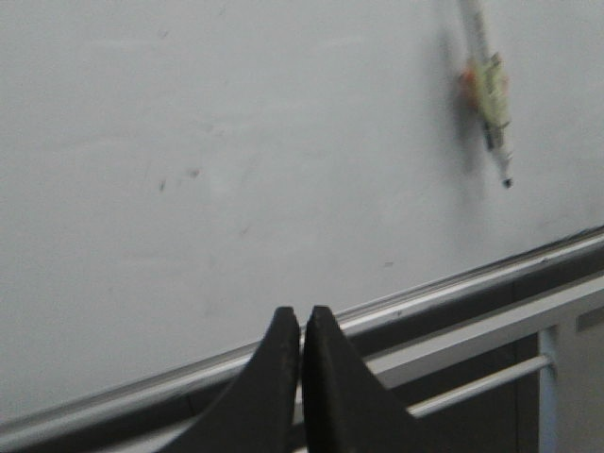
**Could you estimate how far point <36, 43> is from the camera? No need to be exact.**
It's roughly 21 centimetres from the lens.

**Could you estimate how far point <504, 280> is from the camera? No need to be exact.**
It's roughly 34 centimetres from the lens.

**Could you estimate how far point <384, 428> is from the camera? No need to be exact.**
It's roughly 7 centimetres from the lens.

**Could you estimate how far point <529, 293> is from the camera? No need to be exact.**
It's roughly 37 centimetres from the lens.

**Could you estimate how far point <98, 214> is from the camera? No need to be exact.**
It's roughly 24 centimetres from the lens.

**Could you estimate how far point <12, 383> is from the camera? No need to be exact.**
It's roughly 25 centimetres from the lens.

